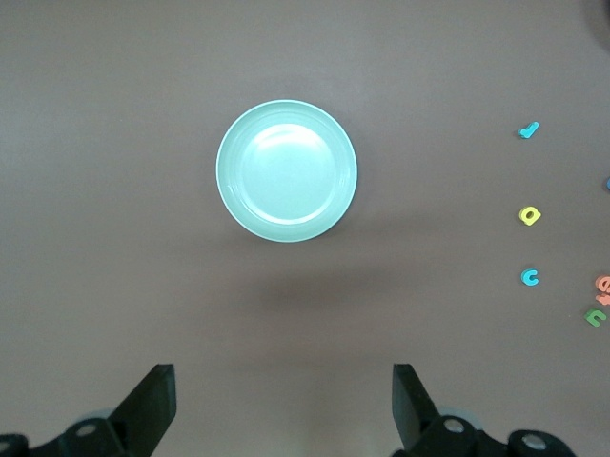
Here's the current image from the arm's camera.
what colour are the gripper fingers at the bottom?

black

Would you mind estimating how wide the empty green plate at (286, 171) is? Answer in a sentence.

Edge to edge, the empty green plate at (286, 171) spans 19.9cm.

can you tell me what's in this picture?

a round, light turquoise plate sits on a plain greyish surface with a few small colourful letter-like pieces off to the right and two dark gripper fingers at the bottom.

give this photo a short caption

empty plate and scattered colourful pieces

